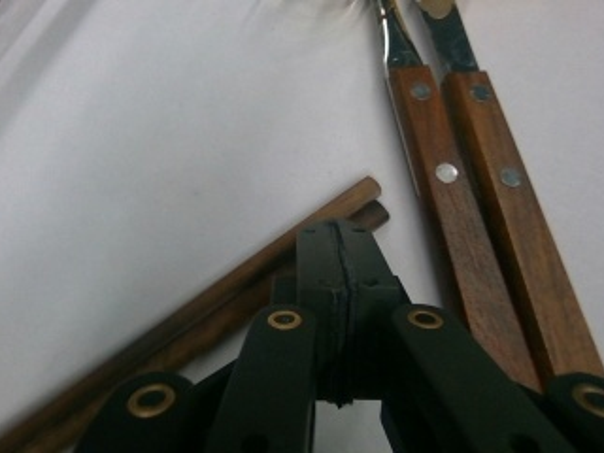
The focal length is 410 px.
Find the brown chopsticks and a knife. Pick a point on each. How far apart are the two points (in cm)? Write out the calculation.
Brown chopsticks: pixel (204, 312), depth ≈ 10.9 cm
Knife: pixel (516, 218), depth ≈ 10.9 cm
Difference in the image plane ≈ 8.7 cm
Depth difference = 10.9 - 10.9 = 0.0 cm
Distance = √(difference in the image plane² + depth difference²) = √(8.7² + 0.0²) = 8.7 cm
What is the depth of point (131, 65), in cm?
13.2
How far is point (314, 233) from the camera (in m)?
0.095
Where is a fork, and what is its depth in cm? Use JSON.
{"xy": [450, 208], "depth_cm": 11.0}
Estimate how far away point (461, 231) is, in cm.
10.8
